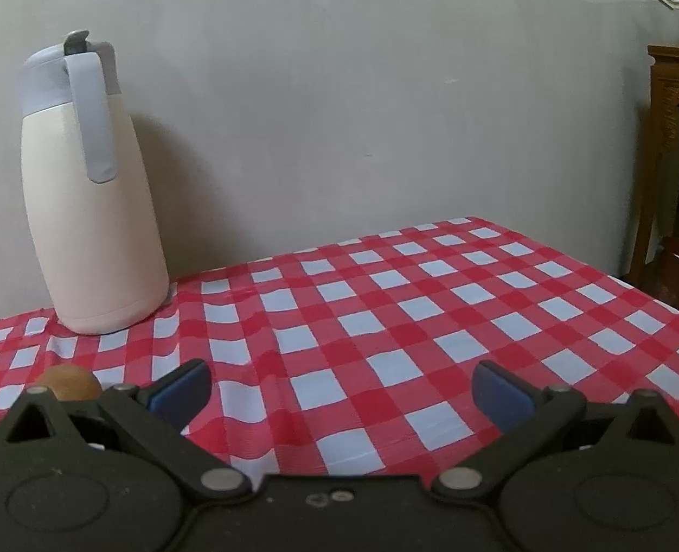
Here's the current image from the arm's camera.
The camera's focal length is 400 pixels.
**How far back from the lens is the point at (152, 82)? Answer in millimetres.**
That's 369 millimetres.

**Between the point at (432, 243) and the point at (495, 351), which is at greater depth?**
My answer is the point at (432, 243).

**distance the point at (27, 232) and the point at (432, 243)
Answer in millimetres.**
That's roughly 484 millimetres.

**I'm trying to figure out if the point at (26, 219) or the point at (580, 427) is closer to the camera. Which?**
The point at (580, 427) is in front.

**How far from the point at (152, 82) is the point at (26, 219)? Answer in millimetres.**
Looks like 218 millimetres.

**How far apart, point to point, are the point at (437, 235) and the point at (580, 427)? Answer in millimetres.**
approx 429 millimetres

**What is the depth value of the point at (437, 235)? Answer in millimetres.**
Close to 490 millimetres.

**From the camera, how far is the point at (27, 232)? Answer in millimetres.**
It's 368 millimetres away.

